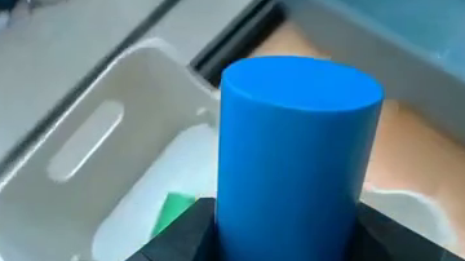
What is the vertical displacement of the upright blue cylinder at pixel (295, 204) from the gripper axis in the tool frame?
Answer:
1.9 centimeters up.
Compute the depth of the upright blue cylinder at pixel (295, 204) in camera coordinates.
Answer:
7.9 centimeters.
